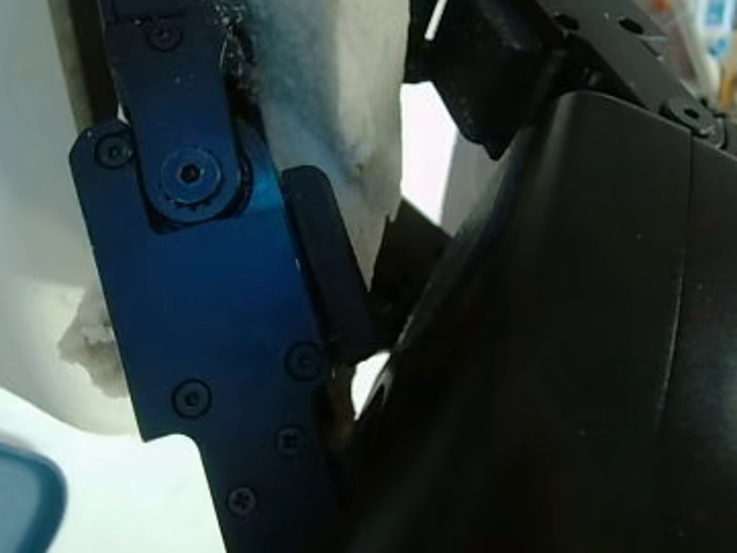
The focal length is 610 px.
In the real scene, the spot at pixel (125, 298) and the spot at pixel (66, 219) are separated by 8.2 centimeters, point to point.
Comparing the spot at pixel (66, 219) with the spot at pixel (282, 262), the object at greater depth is the spot at pixel (66, 219).
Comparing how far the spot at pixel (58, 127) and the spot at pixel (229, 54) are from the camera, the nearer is the spot at pixel (229, 54).
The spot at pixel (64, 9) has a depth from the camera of 13.3 centimeters.
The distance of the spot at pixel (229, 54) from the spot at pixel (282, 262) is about 2.7 centimeters.
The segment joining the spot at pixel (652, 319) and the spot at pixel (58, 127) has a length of 12.8 centimeters.
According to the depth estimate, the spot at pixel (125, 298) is 7.1 centimeters from the camera.
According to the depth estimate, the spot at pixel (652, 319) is 6.1 centimeters from the camera.
